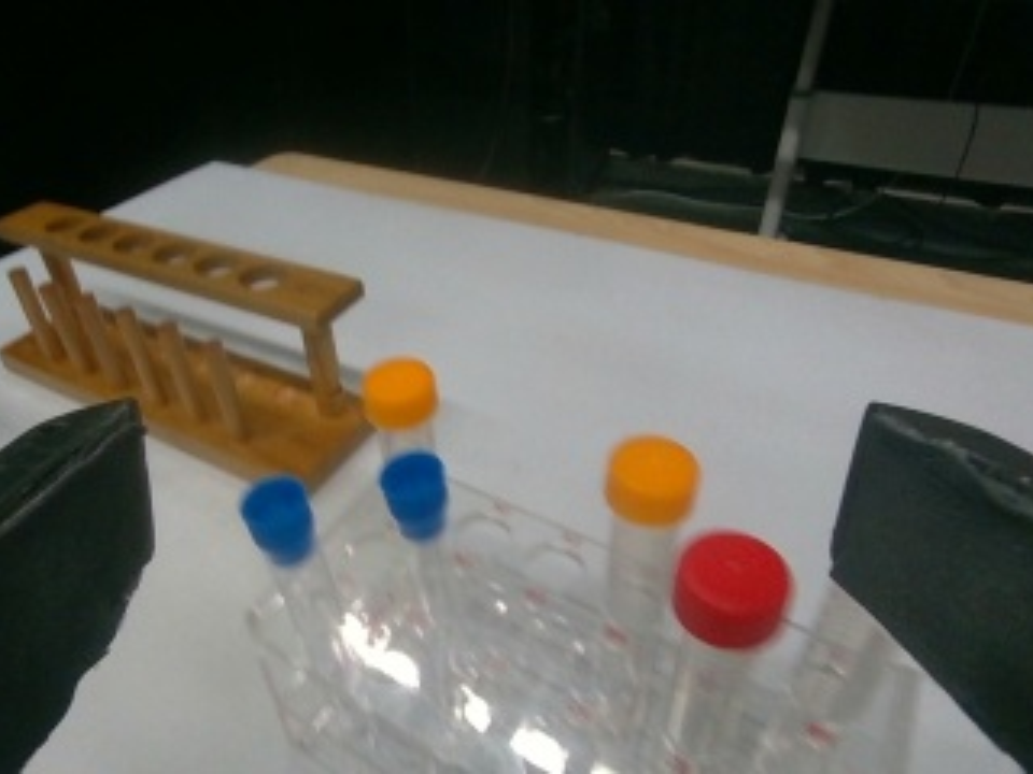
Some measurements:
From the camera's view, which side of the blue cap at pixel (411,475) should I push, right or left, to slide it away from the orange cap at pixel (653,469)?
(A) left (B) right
B
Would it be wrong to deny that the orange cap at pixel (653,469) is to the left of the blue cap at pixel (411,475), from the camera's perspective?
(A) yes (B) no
B
